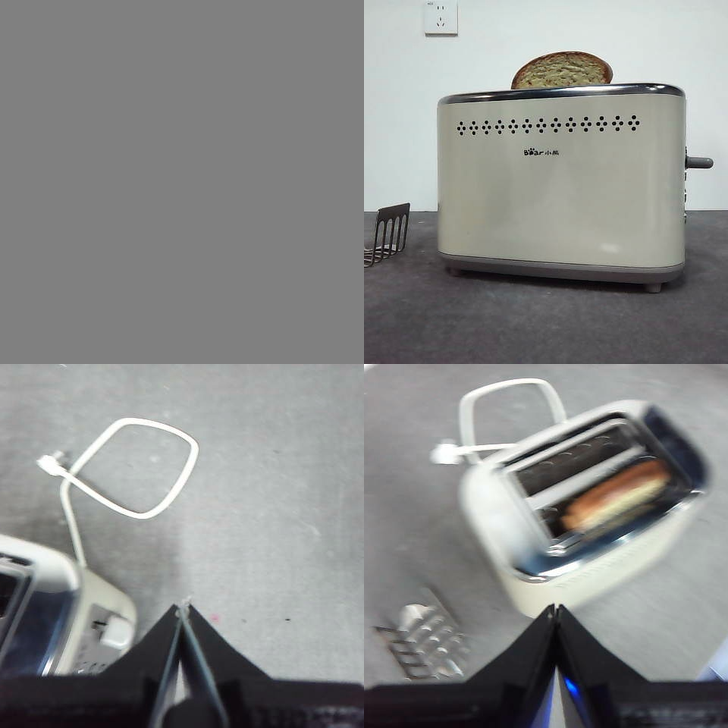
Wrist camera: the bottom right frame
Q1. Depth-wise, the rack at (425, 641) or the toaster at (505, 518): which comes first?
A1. the toaster

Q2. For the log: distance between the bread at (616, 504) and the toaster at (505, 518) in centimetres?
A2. 10.5 cm

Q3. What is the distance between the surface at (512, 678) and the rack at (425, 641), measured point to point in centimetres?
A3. 42.7 cm

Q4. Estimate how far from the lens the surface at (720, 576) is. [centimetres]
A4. 49.3 cm

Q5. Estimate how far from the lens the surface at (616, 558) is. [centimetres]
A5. 35.3 cm

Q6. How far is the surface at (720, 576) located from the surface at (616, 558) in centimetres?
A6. 23.0 cm

